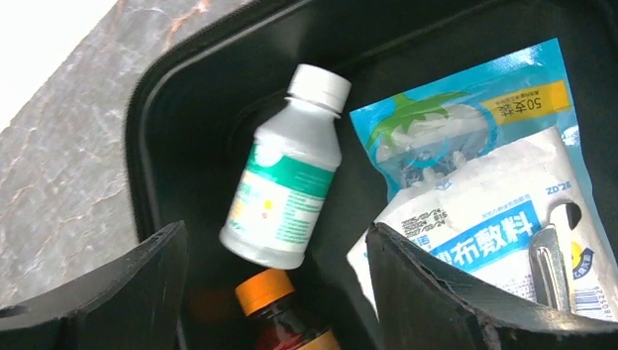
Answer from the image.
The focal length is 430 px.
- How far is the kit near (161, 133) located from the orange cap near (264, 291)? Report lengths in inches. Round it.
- Close to 4 in.
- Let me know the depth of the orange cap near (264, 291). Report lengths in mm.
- Somewhere near 215 mm.
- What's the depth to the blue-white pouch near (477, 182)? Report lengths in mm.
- It's 175 mm away.
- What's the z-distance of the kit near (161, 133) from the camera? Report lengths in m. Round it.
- It's about 0.21 m away.
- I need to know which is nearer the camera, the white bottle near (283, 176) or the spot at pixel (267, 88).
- The white bottle near (283, 176), by the look of it.
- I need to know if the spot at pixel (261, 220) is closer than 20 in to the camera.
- Yes.
